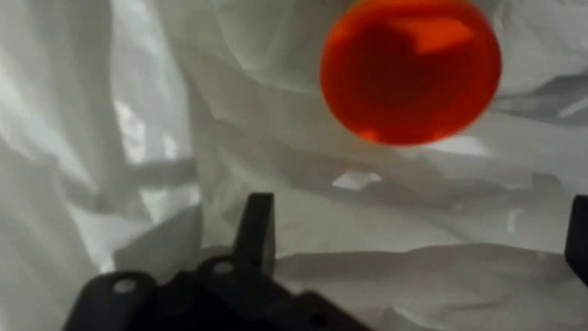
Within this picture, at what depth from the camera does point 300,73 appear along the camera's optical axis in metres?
0.20

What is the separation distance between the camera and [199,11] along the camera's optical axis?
202 mm

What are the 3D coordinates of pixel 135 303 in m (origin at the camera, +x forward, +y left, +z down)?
(0.104, 0.029, 0.025)

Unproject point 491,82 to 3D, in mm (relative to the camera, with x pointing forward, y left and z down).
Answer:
(154, -57, -24)

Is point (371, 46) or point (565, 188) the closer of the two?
point (371, 46)

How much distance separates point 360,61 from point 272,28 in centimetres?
5.3

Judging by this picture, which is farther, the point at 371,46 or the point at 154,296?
the point at 371,46

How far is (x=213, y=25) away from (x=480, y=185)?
12.8 cm

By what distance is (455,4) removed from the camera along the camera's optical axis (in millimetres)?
139

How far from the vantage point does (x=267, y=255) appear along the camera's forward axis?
133mm

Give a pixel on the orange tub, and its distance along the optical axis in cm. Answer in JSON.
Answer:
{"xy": [411, 74], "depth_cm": 15.5}

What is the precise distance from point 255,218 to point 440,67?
0.07 meters

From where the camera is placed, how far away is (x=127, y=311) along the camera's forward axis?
0.10 meters

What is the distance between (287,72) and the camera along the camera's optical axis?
0.678 ft

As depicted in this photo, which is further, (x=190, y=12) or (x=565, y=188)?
(x=565, y=188)

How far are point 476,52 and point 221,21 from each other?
0.09 m

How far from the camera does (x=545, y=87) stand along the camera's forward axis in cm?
20.4

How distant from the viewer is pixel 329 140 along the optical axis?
0.754 feet
